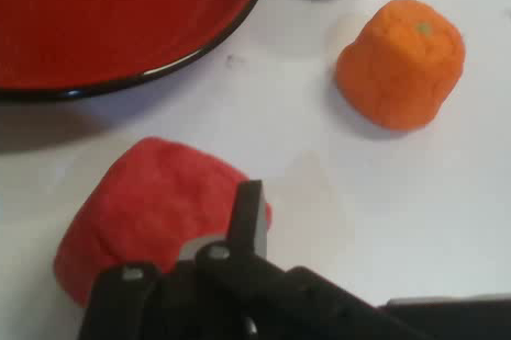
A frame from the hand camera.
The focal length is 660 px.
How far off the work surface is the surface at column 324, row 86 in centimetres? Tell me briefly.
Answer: It's 0 cm up.
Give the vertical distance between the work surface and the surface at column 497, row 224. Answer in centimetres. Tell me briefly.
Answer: It's 0 cm up.
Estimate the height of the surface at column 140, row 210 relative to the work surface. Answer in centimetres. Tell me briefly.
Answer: It's 6 cm up.
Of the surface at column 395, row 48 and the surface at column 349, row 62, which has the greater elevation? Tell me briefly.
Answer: The surface at column 395, row 48 is higher.
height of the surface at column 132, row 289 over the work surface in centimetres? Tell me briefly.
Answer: It's 15 cm up.
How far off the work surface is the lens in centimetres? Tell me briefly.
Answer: It's 27 cm up.
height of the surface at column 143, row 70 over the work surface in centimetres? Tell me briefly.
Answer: Its height is 4 cm.
